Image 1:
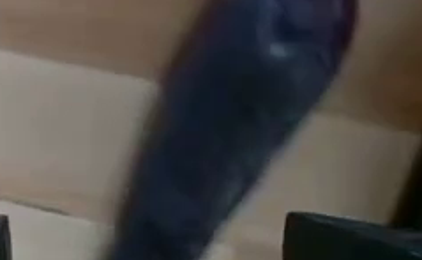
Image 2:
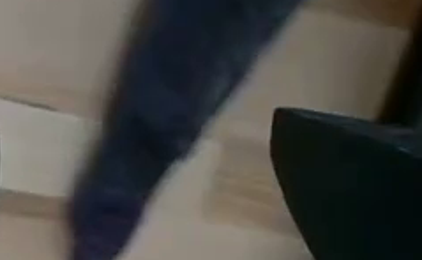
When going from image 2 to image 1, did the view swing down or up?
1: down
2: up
2
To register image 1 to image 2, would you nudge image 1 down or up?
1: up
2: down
1
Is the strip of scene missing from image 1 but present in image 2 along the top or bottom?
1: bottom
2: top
1
